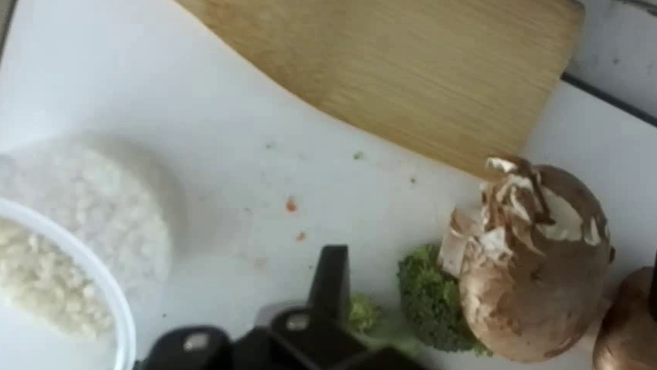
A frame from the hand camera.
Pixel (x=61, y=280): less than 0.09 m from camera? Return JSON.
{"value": false}
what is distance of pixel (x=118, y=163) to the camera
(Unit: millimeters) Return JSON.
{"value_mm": 169}
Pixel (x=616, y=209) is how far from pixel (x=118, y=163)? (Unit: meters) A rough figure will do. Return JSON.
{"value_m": 0.16}
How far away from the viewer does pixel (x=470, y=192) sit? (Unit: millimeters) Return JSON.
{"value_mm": 184}
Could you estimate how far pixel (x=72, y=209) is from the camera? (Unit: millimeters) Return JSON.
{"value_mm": 166}
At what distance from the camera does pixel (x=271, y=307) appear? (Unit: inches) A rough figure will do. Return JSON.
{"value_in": 8}
